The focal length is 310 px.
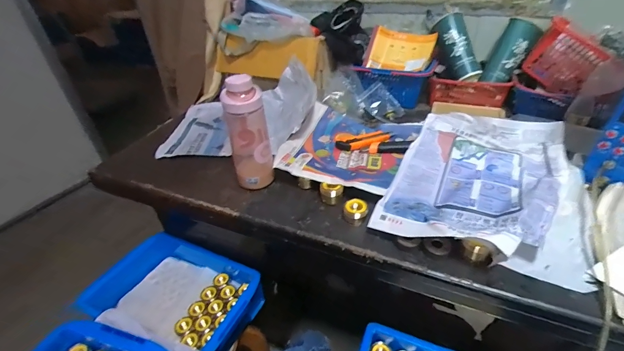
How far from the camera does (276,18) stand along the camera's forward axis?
78.5cm

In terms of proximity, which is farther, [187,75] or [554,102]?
[187,75]

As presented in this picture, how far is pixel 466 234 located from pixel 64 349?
676 mm

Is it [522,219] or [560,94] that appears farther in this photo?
[560,94]

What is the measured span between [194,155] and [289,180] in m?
0.259

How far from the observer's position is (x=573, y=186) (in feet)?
1.672

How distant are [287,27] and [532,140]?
614mm

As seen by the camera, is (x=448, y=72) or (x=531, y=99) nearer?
(x=531, y=99)

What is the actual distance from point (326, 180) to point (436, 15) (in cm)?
60.5

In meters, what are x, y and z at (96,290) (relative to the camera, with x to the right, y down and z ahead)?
(-0.498, 0.266, 0.711)

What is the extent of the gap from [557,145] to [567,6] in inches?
15.57

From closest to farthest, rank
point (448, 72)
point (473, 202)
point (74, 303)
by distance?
1. point (473, 202)
2. point (74, 303)
3. point (448, 72)

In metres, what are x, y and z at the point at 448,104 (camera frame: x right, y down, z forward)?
(0.367, -0.189, 0.826)

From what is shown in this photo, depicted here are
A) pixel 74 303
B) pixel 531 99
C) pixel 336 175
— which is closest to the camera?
pixel 336 175

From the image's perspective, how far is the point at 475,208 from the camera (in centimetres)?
48.5

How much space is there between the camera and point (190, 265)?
0.849 meters

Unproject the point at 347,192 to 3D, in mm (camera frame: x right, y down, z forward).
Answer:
(64, 31, 556)

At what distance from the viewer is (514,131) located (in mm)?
653

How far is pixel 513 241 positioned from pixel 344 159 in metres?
0.330

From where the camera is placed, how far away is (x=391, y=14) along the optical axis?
0.904 m

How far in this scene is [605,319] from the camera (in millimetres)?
375

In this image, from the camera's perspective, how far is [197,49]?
1.059 meters

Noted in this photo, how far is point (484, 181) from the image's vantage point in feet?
1.777
